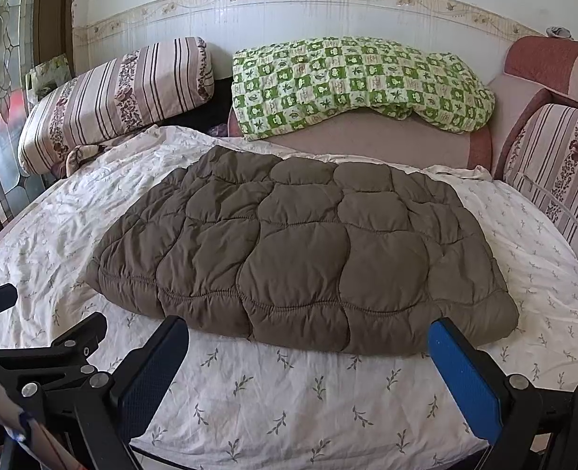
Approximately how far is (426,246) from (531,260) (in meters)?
0.322

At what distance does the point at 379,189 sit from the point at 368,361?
0.241 meters

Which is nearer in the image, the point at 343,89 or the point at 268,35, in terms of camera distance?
the point at 343,89

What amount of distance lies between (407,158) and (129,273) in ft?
2.401

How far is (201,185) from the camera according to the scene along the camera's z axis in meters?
0.388

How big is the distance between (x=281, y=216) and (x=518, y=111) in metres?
0.845

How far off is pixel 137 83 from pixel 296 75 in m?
0.484

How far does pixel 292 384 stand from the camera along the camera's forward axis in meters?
0.269

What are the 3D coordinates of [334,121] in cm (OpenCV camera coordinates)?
(12.0, -30.5, 73.0)

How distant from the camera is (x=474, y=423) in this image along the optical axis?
0.064 m

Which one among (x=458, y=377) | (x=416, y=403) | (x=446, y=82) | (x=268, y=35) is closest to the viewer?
(x=458, y=377)

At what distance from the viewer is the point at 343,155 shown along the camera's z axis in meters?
0.748

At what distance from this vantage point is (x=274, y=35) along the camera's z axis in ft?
2.845

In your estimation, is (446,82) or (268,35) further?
(268,35)

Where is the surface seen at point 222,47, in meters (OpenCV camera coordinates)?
(-0.260, -0.703, 0.908)

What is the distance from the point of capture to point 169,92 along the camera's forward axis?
0.741 meters

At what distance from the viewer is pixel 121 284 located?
0.296m

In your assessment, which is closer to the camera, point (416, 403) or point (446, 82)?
point (416, 403)

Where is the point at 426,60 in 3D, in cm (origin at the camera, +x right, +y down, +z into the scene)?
(37.9, -49.5, 64.1)

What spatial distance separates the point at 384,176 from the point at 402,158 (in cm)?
38.0

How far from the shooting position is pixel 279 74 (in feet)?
2.275

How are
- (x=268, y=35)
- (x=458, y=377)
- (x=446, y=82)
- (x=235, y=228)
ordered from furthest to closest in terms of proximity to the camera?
(x=268, y=35), (x=446, y=82), (x=235, y=228), (x=458, y=377)

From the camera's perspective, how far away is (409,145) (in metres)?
0.733
